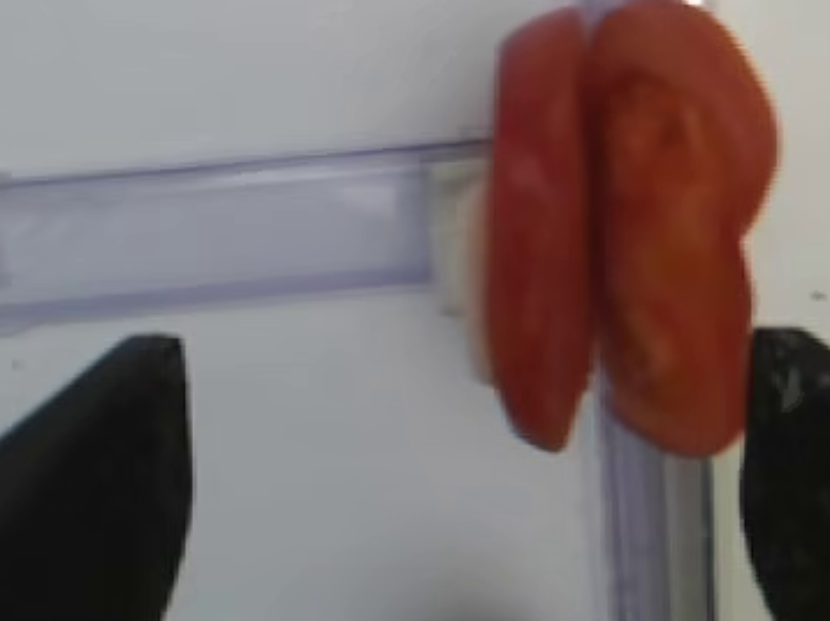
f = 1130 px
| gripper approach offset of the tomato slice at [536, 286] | 3 in |
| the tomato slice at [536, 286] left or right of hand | right |
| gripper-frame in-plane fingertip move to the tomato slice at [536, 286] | right by 1 in; down by 1 in |
